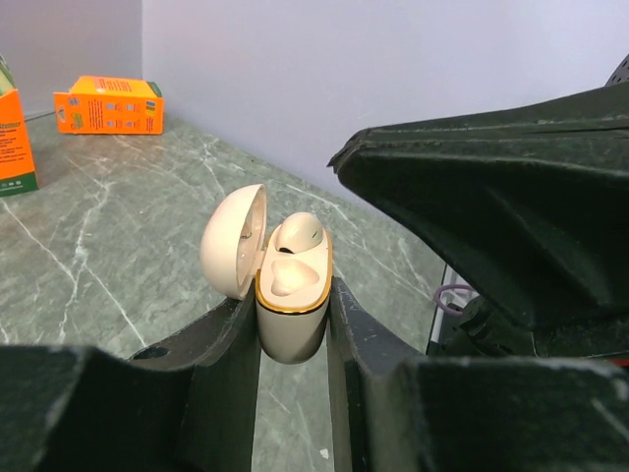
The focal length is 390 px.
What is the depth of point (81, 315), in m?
0.404
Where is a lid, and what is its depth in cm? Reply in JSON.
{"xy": [232, 240], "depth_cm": 10.6}
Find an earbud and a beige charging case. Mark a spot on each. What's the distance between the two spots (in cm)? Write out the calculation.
Earbud: pixel (300, 233), depth ~ 13.0 cm
Beige charging case: pixel (293, 282), depth ~ 11.7 cm
Offset across the image ~ 1.5 cm
Depth offset = 13.0 - 11.7 = 1.3 cm
Total distance = sqrt(offset across the image**2 + depth offset**2) = sqrt(1.5**2 + 1.3**2) = 2.0 cm
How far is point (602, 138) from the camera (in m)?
0.080
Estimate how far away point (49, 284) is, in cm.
42.0
